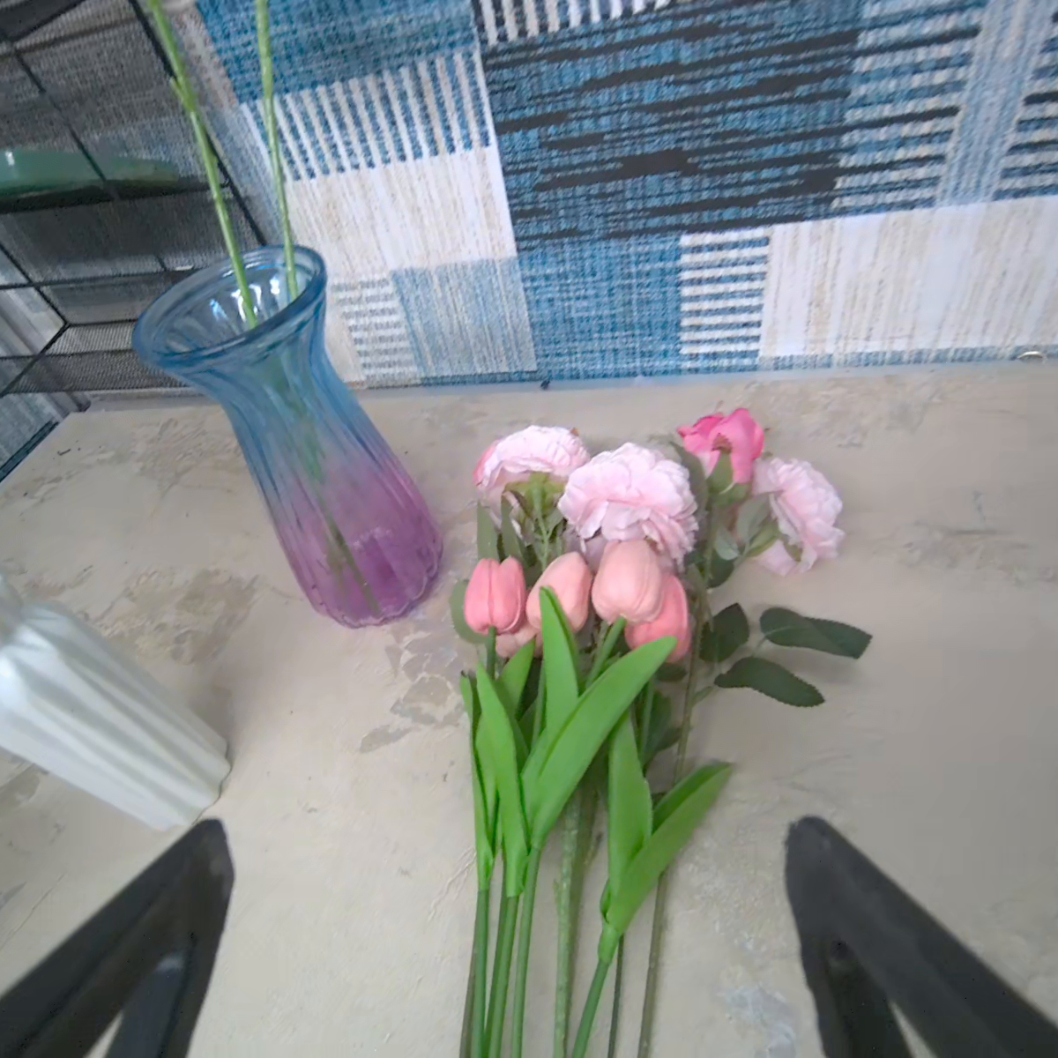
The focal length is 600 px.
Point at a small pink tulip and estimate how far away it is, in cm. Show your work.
Pixel: (628, 592)
Opposite edges: (622, 617), (640, 539)
Span in pixels = √((640 − 622)² + (617 − 539)²) = 80 px
Real span ≈ 4.0 cm
Depth = focal length × real span / span in pixels = 600 × 4.0 / 80 = 30.0 cm
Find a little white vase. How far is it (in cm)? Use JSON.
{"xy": [28, 677], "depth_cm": 26.9}
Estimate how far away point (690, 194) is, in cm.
47.6
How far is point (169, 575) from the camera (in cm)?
52.1
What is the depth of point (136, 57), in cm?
48.1
